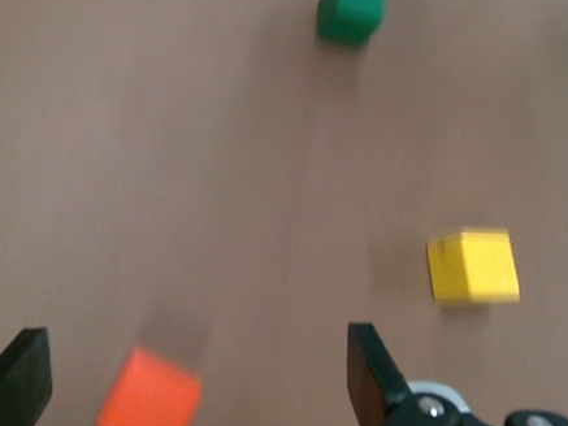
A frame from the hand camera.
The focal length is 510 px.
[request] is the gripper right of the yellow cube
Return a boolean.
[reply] False
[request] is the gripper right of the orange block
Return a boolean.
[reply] True
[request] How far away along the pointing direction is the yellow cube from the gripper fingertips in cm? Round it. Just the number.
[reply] 24
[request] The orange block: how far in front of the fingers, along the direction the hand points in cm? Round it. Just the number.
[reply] 13
